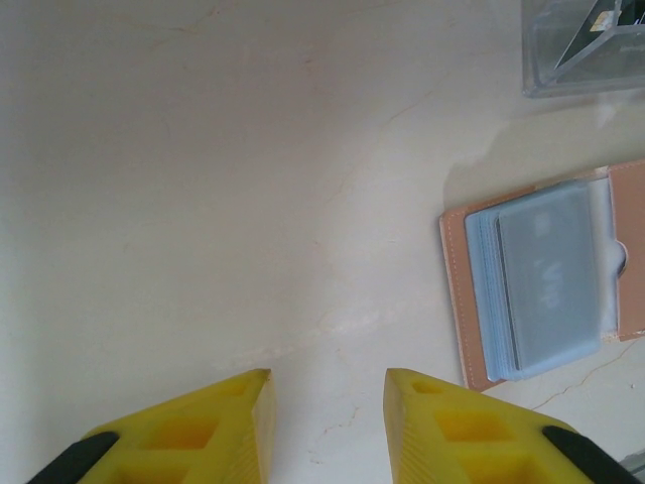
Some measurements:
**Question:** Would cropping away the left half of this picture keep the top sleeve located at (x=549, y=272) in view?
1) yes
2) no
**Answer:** 1)

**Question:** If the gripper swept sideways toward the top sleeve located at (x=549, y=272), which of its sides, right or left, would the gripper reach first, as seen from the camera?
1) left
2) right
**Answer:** 1)

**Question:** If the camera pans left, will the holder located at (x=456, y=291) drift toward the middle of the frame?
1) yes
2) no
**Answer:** 2)

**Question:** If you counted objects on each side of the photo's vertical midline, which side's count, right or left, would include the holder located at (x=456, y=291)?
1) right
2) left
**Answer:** 1)

